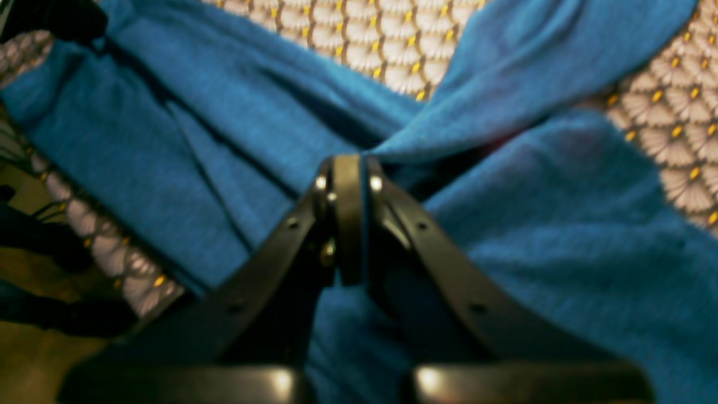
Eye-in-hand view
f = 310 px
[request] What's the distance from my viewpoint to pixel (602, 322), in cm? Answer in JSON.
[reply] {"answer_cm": 12.9}
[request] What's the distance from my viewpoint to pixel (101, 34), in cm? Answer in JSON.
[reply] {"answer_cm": 24.9}
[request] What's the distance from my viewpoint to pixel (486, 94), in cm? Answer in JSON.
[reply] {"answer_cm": 17.1}
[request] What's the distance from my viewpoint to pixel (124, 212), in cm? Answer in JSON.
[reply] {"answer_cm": 18.0}
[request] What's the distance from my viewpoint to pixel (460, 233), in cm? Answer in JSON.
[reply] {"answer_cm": 14.5}
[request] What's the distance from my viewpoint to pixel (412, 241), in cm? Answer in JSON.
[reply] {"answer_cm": 7.7}
